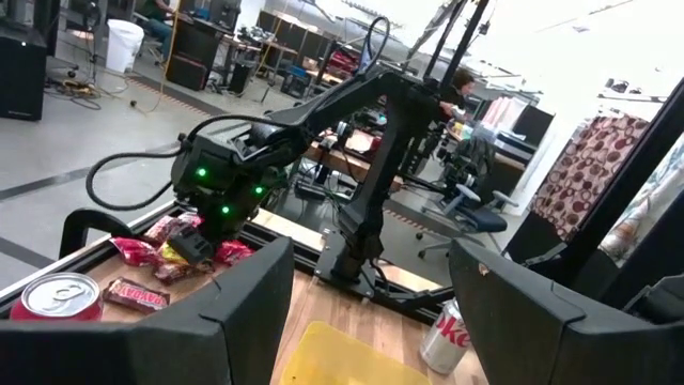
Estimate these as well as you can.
The red can at (x=60, y=297) is positioned to the gripper's left.
In the pointing direction, the distance still to close between the jaws and the red can at (x=60, y=297) is 0.159 meters.
